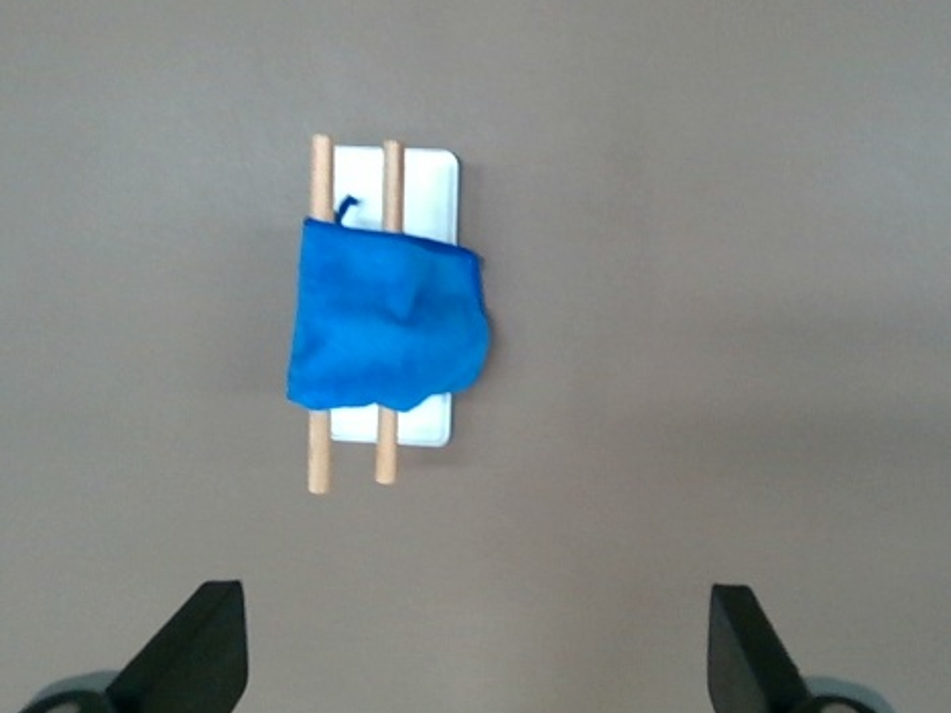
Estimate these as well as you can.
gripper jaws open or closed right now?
The jaws are open, with a wide empty gap between them.
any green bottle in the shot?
No, none in view.
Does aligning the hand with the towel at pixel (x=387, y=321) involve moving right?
no
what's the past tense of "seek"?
Sought
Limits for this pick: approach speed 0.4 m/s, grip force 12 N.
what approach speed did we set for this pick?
The approach speed is set to 0.4 m/s.
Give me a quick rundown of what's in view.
A blue piece of fabric lies across two light wooden rods and a flat white or silvery rectangular object with rounded corners. They sit together on a plain grey-brown surface. Two dark gripper fingers show at the bottom corners.
